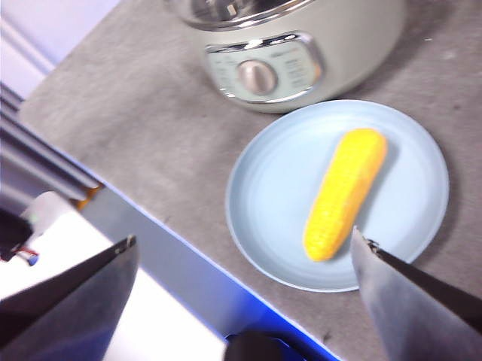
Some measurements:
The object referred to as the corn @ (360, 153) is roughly 13 cm long.
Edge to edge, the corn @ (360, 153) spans 4 cm.
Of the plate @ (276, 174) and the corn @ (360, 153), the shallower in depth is the corn.
